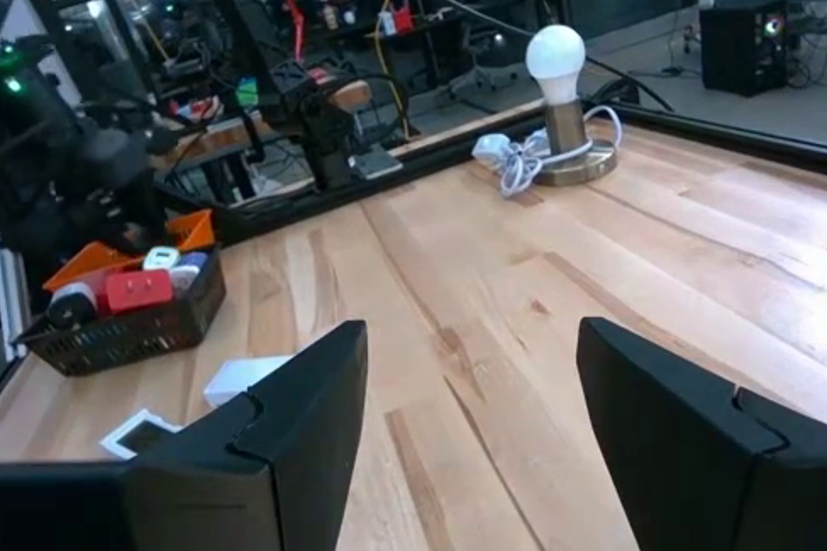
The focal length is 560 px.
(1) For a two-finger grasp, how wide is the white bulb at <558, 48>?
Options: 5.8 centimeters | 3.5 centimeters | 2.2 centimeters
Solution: 5.8 centimeters
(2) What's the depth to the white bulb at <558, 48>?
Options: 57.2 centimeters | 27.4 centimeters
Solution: 57.2 centimeters
